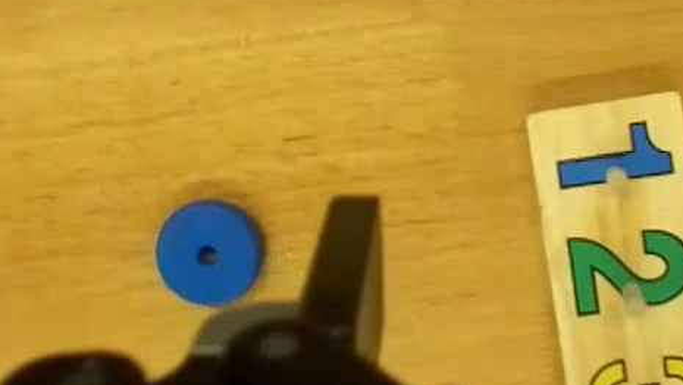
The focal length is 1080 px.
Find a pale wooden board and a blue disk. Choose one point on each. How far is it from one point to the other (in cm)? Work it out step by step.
Pale wooden board: pixel (635, 348), depth ≈ 37.8 cm
Blue disk: pixel (210, 246), depth ≈ 38.9 cm
Gap in the image plane ≈ 15.6 cm
Depth gap = 38.9 − 37.8 = 1.1 cm
Distance = √(gap in the image plane² + depth gap²) = √(15.6² + 1.1²) = 15.6 cm
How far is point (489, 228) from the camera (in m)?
0.386
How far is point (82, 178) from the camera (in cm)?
39.4
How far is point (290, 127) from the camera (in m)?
0.387
